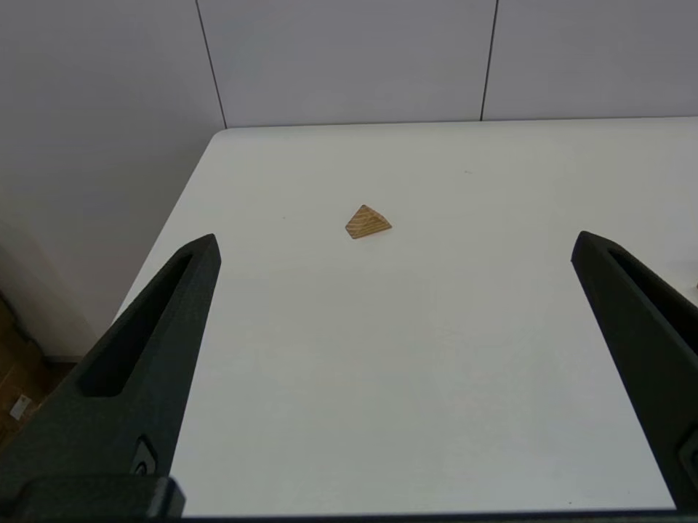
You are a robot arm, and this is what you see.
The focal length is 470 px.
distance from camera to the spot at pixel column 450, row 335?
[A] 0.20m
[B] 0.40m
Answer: [B] 0.40m
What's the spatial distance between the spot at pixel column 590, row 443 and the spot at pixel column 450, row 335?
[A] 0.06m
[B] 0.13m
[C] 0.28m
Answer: [B] 0.13m
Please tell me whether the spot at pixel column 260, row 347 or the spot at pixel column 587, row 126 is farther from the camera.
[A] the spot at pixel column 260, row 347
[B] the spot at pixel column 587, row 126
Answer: [B] the spot at pixel column 587, row 126
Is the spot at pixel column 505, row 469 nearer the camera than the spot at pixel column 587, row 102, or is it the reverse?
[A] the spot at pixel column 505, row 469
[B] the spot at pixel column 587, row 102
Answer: [A] the spot at pixel column 505, row 469
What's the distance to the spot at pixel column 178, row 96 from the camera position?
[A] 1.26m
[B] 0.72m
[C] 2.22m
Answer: [B] 0.72m
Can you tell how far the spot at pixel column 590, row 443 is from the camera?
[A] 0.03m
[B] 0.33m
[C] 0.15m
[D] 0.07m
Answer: [B] 0.33m
